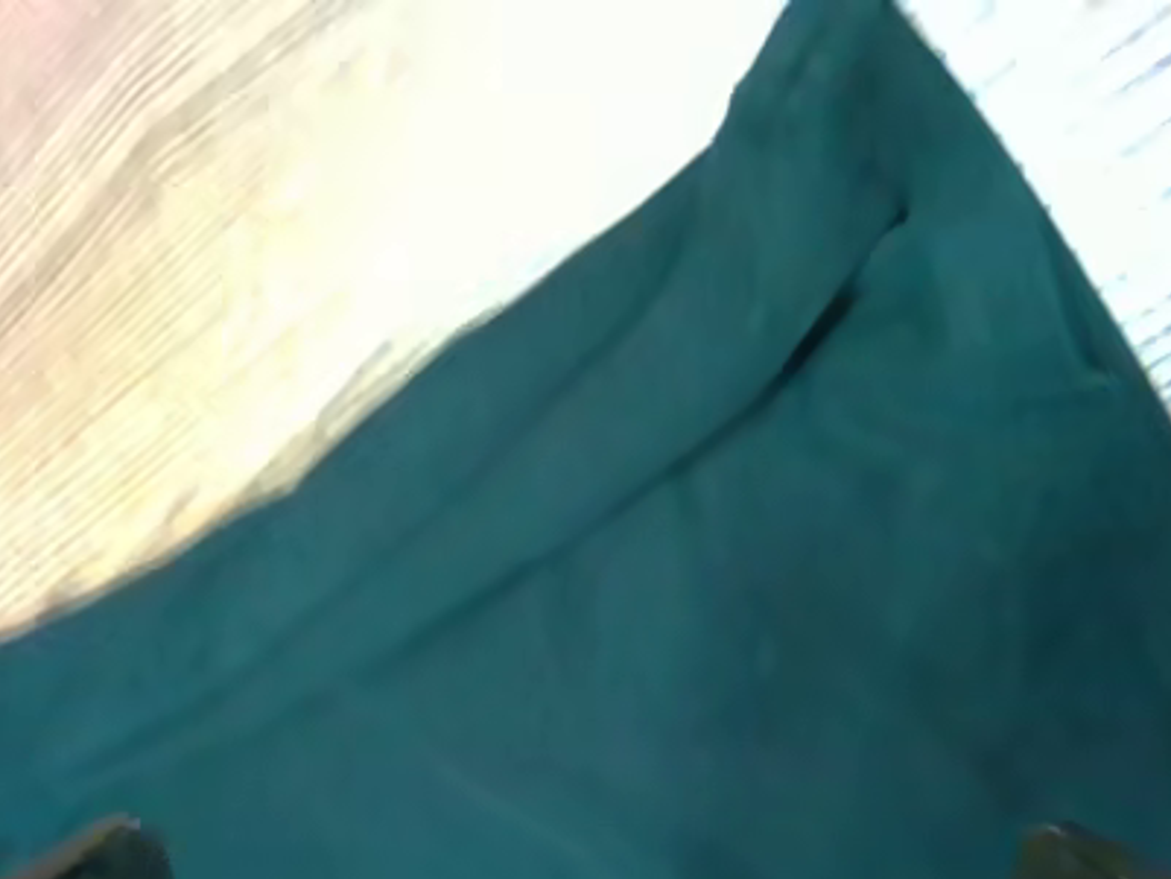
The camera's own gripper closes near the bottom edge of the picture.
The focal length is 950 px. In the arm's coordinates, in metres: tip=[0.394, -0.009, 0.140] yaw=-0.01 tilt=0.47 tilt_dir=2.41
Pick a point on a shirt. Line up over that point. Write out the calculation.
Shirt: pixel (772, 585)
Spot straight below the gripper: (804, 596)
Offset right in the picture ≈ -0.008 m
Offset up in the picture ≈ 0.002 m
Picture right, in the arm's axes = (cos(yaw), sin(yaw)) = (cos(-0.01), sin(-0.01)) = (1.000, -0.010)
Picture up, in the arm's axes = (-sin(yaw), cos(yaw)) = (0.010, 1.000)
Move = offset right × picture right + offset up × picture up = -0.008 × (1.000, -0.010) + 0.002 × (0.010, 1.000) = (-0.008, 0.002) m
New position = tip + move = (0.394, -0.009) + (-0.008, 0.002) = (0.386, -0.007) m
Length of the move = √((-0.008)² + 0.002²) = 0.008 m
Lined up to begin with (within 0.02 m)? 0.008 < 0.02, so yes
